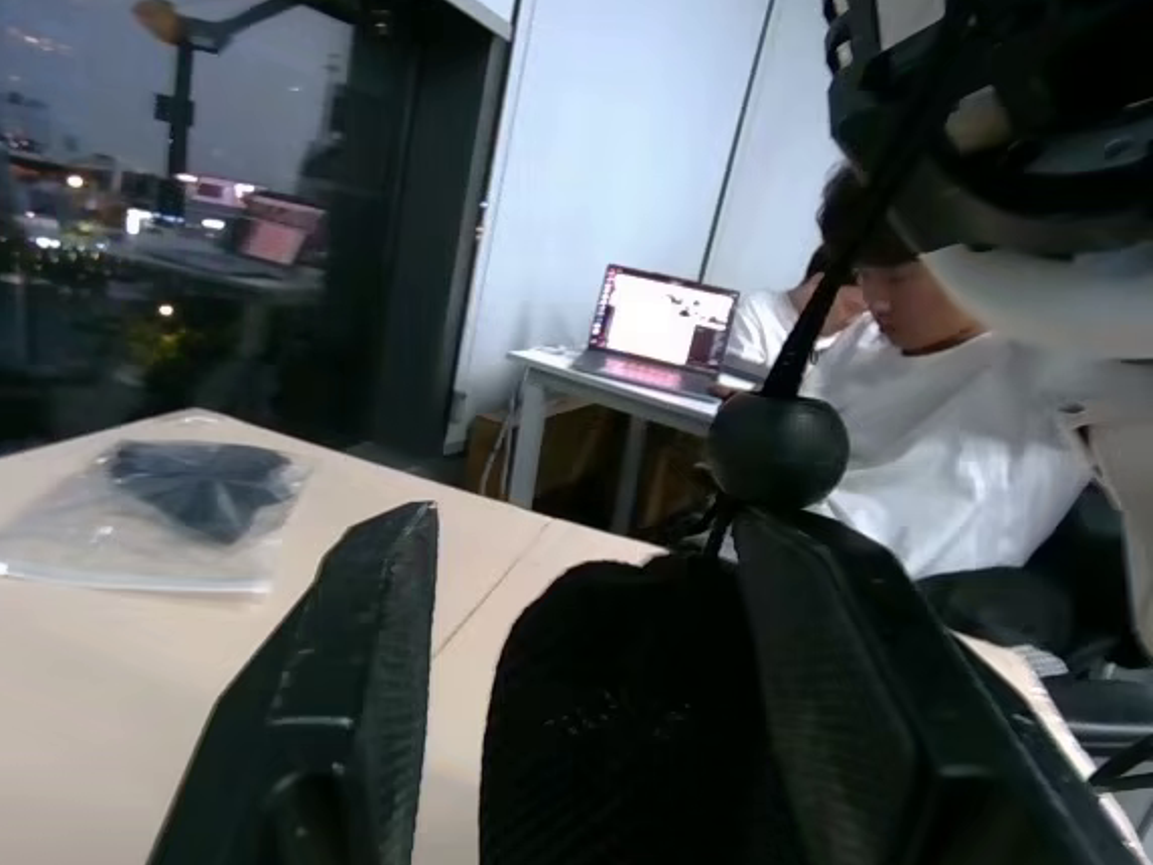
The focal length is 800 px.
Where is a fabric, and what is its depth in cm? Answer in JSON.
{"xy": [966, 472], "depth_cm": 96.4}
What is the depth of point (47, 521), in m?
0.561
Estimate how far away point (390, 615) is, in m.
0.073
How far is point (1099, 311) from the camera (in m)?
0.116
